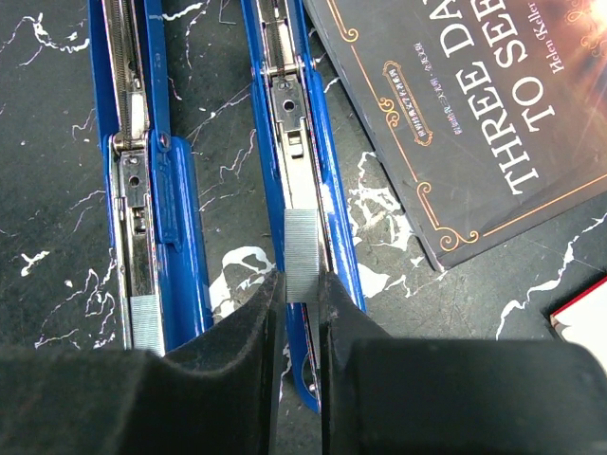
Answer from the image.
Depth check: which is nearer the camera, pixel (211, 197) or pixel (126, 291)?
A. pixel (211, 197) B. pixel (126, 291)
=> B. pixel (126, 291)
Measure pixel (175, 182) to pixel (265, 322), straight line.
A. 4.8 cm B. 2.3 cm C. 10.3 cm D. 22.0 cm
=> C. 10.3 cm
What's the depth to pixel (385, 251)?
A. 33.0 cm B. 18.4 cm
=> B. 18.4 cm
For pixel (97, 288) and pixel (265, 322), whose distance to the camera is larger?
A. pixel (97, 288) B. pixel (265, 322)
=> A. pixel (97, 288)
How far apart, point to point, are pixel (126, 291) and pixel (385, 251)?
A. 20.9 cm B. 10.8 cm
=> B. 10.8 cm
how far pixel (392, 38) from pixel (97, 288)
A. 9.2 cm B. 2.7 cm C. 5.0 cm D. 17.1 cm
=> D. 17.1 cm
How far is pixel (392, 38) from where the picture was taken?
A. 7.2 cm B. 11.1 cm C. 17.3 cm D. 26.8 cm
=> C. 17.3 cm
